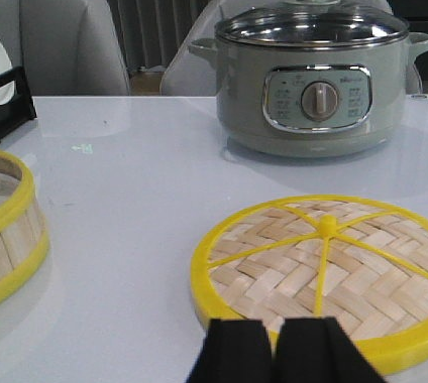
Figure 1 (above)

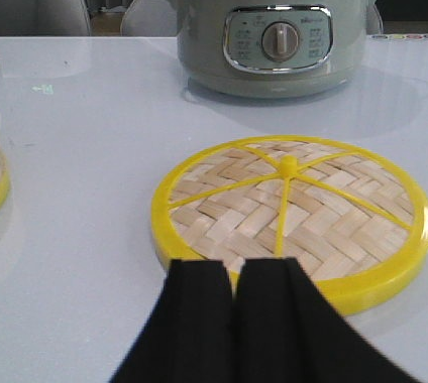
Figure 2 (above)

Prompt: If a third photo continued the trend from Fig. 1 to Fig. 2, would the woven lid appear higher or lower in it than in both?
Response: Higher

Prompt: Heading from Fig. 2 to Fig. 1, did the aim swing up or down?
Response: Up

